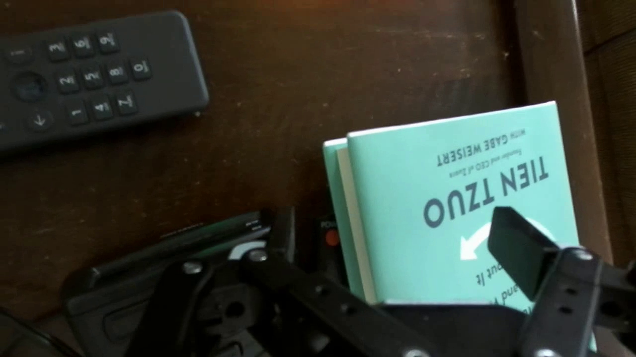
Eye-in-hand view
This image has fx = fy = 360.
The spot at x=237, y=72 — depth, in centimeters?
19.6 cm
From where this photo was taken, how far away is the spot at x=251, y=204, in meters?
0.198 m
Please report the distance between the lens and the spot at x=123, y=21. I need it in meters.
0.155 m
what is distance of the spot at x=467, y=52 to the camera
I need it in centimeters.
24.3 cm
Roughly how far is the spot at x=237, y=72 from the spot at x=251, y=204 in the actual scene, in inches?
2.8 in
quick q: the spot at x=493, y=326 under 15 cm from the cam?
Yes
